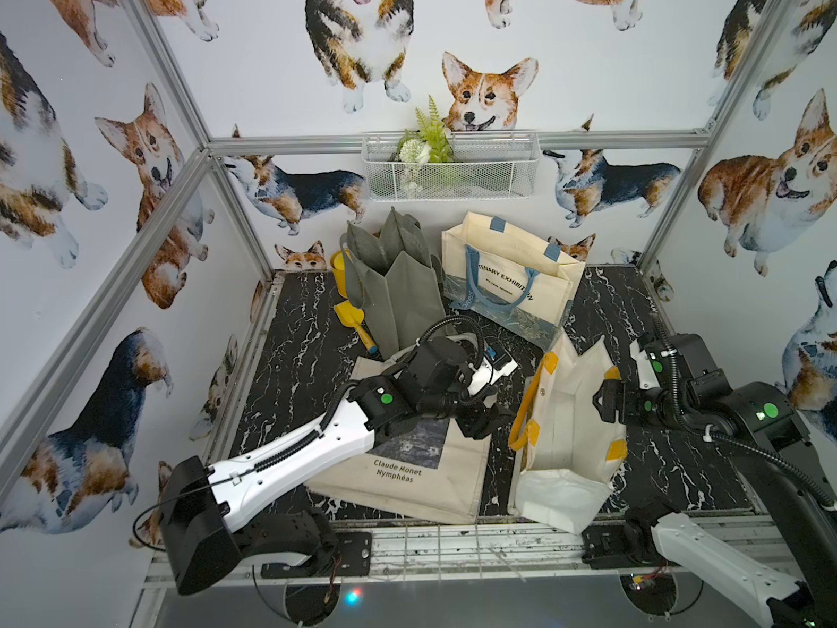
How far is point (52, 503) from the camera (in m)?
0.56
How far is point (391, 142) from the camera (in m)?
0.91
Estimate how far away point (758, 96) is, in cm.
83.4
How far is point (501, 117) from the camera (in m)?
0.93
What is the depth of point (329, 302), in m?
1.17
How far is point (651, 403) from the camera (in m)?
0.57
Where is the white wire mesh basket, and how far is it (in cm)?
(484, 164), 86.0 cm
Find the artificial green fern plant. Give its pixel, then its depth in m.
(429, 143), 0.834 m
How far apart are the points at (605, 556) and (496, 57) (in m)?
1.01
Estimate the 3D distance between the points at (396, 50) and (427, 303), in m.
0.54
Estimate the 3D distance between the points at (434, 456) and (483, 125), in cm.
76.4
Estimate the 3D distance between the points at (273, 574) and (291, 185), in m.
0.88
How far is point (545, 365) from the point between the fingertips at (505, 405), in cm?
12.5
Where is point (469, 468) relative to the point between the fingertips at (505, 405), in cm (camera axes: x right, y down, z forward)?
-5.3, 16.8, 13.3
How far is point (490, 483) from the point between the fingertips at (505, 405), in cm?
24.2
